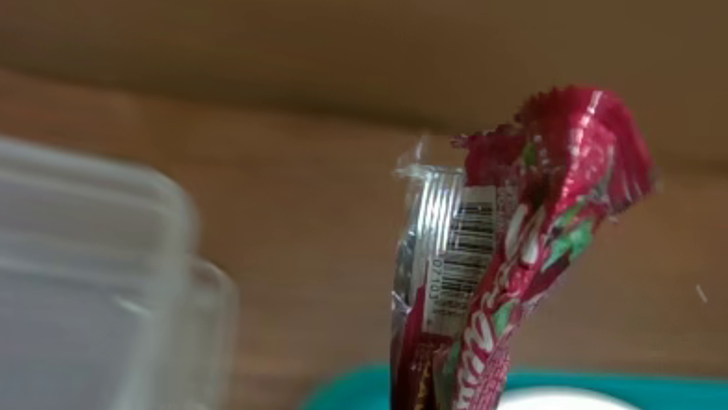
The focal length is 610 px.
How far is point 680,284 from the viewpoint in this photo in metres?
0.344

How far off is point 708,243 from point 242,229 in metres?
0.288

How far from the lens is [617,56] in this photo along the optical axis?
1.011 feet

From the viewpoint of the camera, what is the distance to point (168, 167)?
0.364 m

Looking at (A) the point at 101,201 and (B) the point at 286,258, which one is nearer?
(A) the point at 101,201

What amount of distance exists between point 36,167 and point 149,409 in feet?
0.401

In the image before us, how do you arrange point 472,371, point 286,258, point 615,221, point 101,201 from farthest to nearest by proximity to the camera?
point 615,221 → point 286,258 → point 101,201 → point 472,371

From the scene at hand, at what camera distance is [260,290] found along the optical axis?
32.8 cm

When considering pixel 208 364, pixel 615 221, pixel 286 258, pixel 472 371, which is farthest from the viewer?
pixel 615 221

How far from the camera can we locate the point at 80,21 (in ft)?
1.128

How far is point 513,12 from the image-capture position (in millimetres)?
294

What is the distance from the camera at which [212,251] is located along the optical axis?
13.31 inches

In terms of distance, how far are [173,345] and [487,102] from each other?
0.215 m

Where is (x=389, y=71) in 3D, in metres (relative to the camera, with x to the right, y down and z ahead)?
(0.015, -0.075, 0.345)

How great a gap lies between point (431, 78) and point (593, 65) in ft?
0.293

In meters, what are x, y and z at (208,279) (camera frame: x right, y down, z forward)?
(-0.079, 0.039, 0.324)

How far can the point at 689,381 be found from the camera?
0.981ft

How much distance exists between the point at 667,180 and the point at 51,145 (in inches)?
14.90

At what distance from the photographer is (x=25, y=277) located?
321 millimetres

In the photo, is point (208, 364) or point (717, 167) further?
point (717, 167)

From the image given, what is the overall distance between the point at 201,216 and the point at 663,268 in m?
0.275

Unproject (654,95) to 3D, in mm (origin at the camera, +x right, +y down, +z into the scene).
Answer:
(166, -63, 329)

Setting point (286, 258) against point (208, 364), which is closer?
point (208, 364)
